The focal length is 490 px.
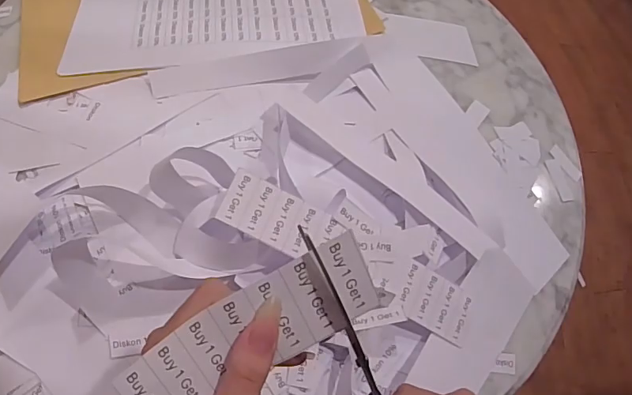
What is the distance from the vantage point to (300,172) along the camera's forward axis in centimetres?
39.5

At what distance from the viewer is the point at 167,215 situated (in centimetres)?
35.9

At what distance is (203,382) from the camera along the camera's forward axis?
0.20m

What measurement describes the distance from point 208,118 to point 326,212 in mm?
141

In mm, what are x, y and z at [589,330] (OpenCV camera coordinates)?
(736, 295, 1100)

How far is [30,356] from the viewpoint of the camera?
30.0 cm

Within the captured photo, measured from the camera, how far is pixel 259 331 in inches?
7.80

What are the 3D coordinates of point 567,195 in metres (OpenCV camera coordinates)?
(0.250, -0.012, 0.436)

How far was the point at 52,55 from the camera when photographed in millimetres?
436

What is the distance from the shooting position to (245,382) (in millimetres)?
191

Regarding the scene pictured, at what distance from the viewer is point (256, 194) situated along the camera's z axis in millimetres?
335

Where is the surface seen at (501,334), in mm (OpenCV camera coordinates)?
(155, 101, 365)

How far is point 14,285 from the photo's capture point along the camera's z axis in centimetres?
31.6
